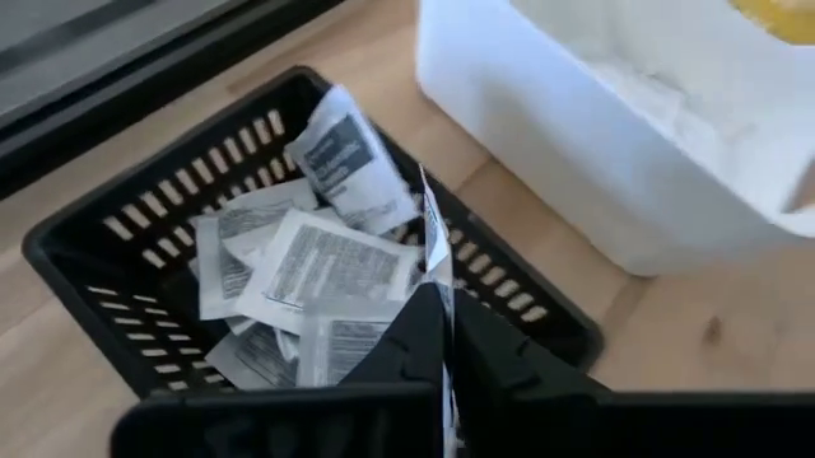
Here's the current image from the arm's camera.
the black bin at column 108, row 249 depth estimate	14.2 centimetres
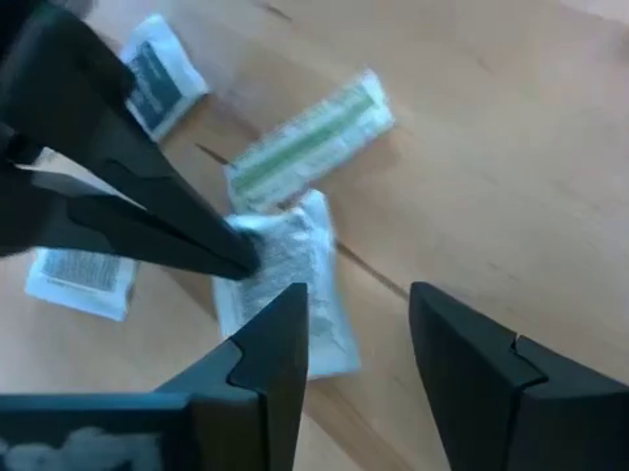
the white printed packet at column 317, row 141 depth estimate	13.5 centimetres
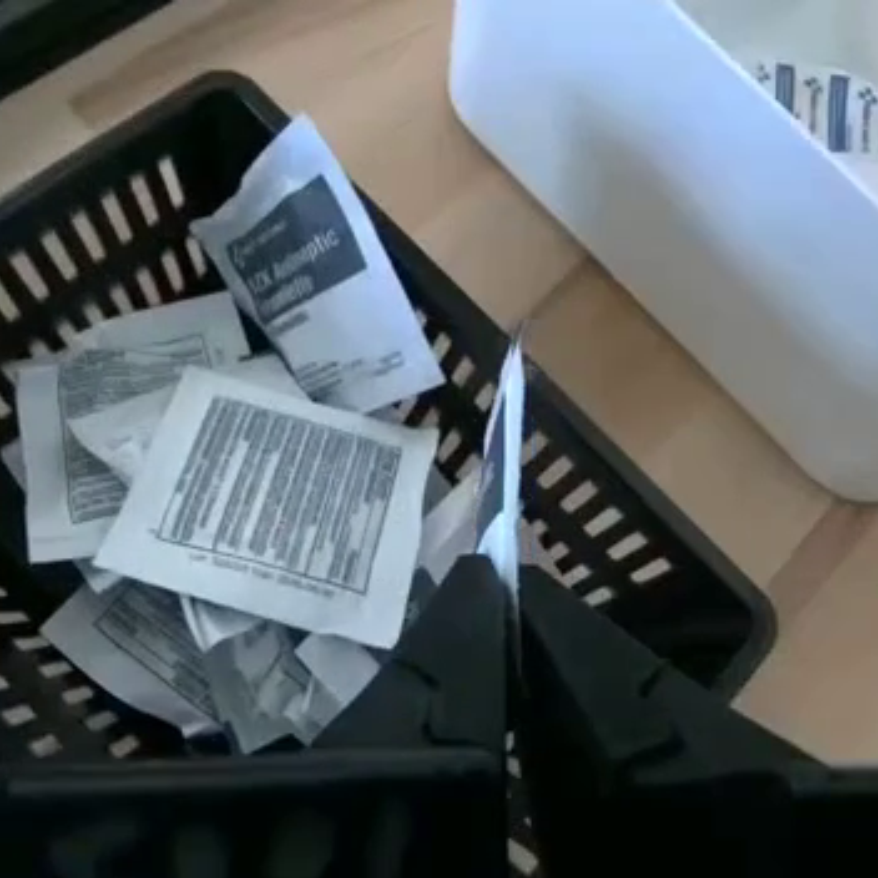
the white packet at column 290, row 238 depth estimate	16.4 centimetres
